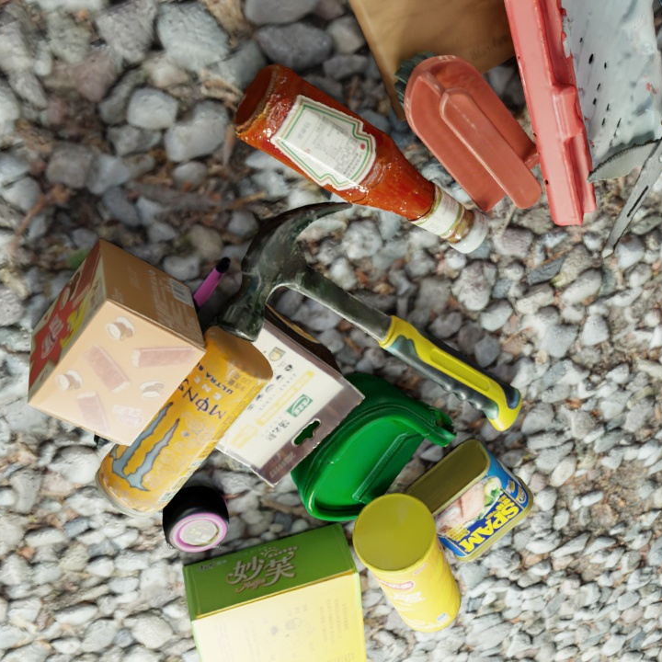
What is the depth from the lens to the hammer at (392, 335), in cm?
69.3
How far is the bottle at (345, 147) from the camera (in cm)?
60.6
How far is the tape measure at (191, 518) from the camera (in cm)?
73.7
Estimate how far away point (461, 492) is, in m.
0.802
